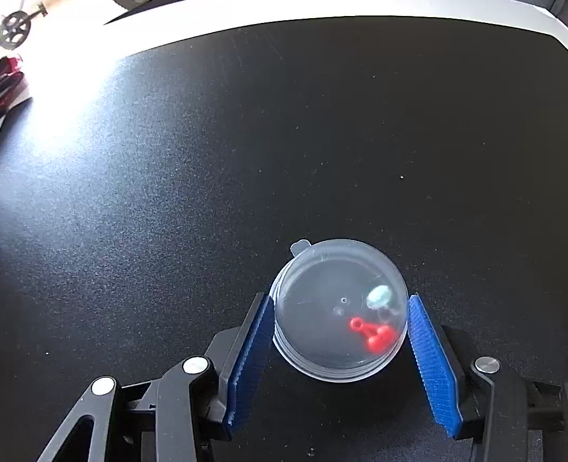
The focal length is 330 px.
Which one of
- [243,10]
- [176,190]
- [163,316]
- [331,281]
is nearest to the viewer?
[331,281]

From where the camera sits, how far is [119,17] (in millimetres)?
964

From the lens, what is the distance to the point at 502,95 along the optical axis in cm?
19.5

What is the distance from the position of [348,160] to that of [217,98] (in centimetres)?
9.7

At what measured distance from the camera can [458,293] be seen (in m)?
0.136

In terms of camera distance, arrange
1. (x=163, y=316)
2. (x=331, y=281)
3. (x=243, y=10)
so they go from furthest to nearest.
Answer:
(x=243, y=10) → (x=163, y=316) → (x=331, y=281)

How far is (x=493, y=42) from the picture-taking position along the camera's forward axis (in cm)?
23.1

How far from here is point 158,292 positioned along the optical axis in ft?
0.481

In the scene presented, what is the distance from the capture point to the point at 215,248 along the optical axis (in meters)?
0.154

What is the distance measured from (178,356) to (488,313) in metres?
0.145

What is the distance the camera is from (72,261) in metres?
0.156

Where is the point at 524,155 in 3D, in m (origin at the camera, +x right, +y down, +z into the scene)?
(0.156, -0.050, 0.169)

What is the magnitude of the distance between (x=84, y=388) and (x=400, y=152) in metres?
0.212

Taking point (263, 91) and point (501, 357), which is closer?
point (501, 357)

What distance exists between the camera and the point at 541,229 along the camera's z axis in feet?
0.478

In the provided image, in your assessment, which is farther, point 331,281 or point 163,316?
point 163,316

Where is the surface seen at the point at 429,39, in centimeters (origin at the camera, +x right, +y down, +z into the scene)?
(11.8, -16.6, 22.7)

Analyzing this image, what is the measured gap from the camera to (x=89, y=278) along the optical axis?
0.151m

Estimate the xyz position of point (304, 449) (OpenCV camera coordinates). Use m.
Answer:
(0.005, 0.090, 0.113)

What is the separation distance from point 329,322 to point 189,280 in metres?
0.071

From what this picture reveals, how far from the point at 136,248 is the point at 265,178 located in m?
0.077

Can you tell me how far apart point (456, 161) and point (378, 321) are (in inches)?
4.50

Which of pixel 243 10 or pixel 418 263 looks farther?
pixel 243 10
